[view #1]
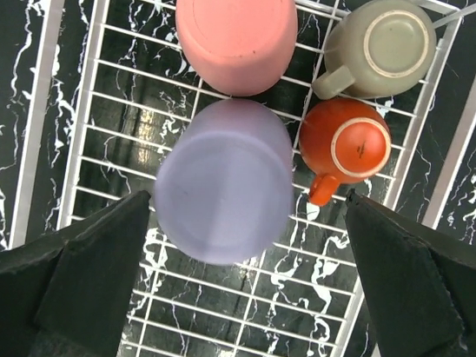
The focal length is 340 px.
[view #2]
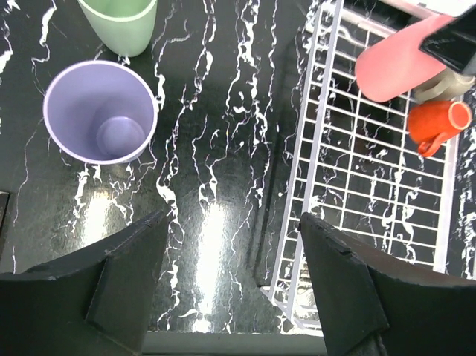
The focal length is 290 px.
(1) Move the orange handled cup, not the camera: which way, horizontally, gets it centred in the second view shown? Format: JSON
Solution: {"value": "left"}
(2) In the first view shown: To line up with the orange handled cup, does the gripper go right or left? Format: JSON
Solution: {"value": "right"}
